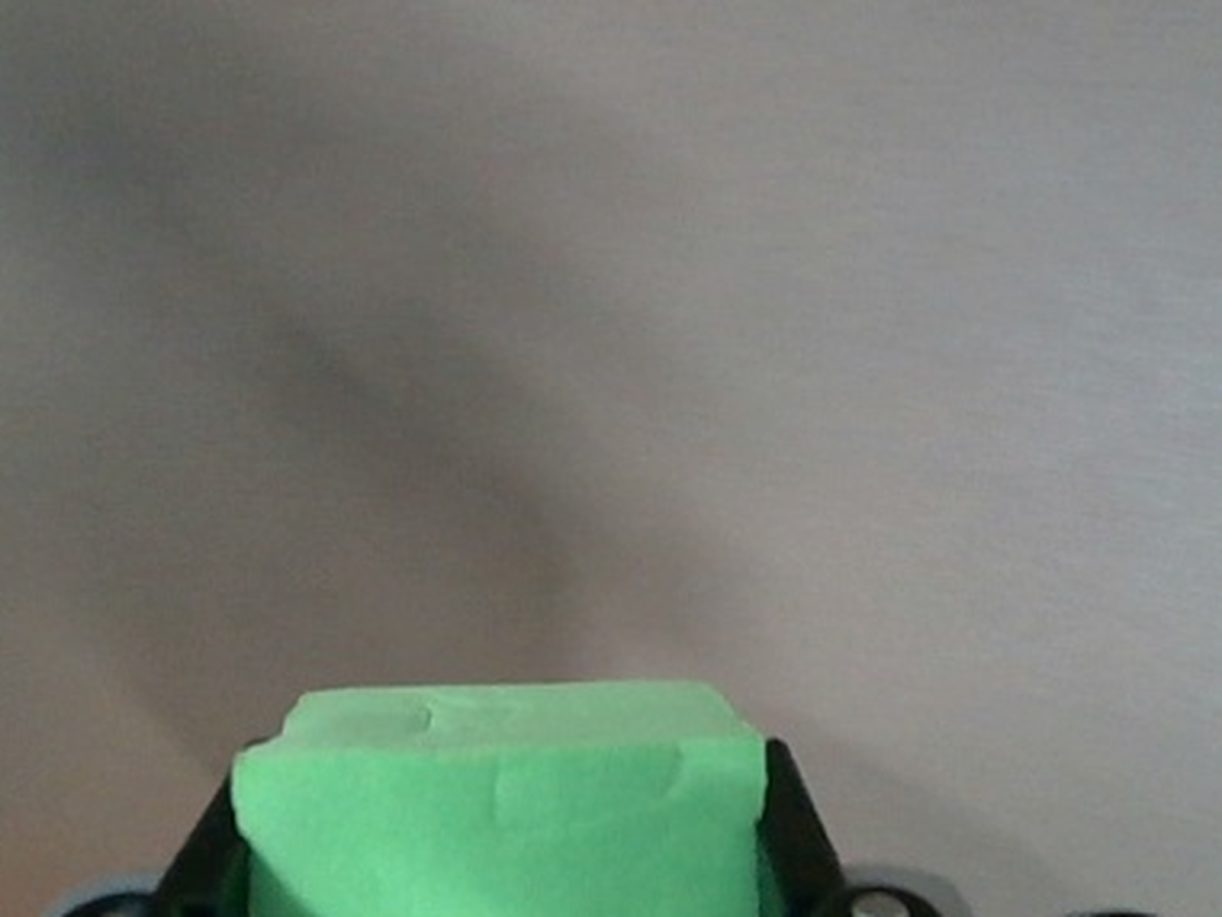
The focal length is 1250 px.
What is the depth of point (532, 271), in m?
0.24
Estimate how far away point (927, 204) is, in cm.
22.4
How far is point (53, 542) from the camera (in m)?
0.25
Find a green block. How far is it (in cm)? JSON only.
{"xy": [506, 879], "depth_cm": 12.7}
